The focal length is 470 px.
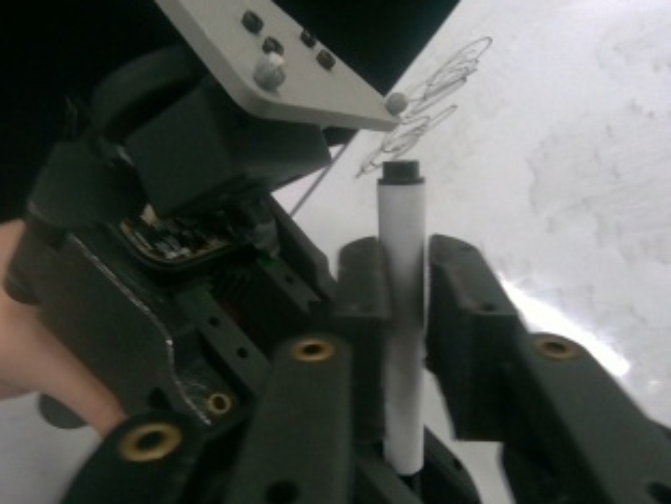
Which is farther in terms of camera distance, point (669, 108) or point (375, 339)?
point (669, 108)

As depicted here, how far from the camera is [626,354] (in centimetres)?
19.2

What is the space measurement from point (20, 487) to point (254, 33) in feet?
0.858

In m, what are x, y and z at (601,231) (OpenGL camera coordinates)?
(0.128, 0.010, -0.218)

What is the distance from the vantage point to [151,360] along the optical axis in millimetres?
110

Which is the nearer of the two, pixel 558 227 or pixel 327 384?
pixel 327 384

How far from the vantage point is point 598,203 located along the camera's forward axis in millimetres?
224

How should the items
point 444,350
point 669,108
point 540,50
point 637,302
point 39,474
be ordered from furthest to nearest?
point 540,50 → point 39,474 → point 669,108 → point 637,302 → point 444,350

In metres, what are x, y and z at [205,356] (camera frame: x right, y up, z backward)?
(-0.032, -0.026, -0.117)

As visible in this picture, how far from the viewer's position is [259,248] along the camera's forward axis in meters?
0.144

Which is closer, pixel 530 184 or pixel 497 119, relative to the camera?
pixel 530 184

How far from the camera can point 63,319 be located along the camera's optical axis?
0.122m

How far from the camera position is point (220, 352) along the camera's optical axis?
0.115 m

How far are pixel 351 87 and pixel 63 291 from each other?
88 mm

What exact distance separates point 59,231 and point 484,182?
0.217 m

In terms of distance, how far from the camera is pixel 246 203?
5.60 inches

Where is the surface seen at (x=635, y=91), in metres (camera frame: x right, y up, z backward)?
(0.159, 0.085, -0.236)

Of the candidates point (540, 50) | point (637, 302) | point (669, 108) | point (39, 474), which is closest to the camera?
point (637, 302)

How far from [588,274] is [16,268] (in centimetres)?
22.0

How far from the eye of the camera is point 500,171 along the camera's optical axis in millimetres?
262

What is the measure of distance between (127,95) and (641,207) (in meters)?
0.218

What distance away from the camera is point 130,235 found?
0.116m

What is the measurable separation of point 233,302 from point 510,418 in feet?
0.320
